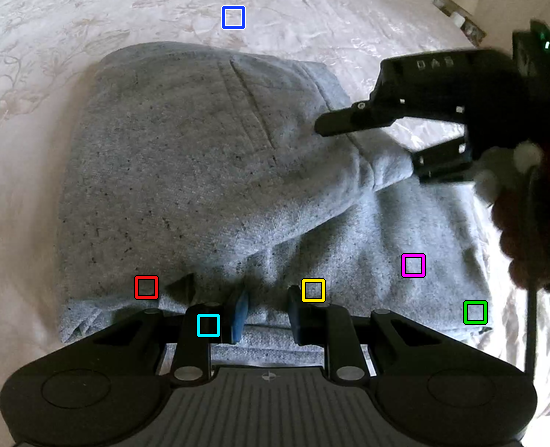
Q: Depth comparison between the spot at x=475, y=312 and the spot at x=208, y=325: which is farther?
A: The spot at x=475, y=312.
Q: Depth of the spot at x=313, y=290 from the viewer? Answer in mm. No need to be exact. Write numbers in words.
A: One hundred forty-seven millimetres.
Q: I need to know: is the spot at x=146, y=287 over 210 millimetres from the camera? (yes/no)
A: No.
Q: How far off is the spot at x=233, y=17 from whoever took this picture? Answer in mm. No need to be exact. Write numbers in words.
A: Two hundred seventy-three millimetres.
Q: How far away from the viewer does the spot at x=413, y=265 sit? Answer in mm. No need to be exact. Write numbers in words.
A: One hundred seventy-six millimetres.
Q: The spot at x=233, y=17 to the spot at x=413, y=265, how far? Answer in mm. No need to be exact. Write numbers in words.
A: Three hundred forty-nine millimetres.
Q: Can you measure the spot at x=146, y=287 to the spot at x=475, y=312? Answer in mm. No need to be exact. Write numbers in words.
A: Two hundred thirty-eight millimetres.
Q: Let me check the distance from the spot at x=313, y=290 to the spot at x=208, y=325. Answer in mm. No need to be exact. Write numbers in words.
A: Seventy-nine millimetres.
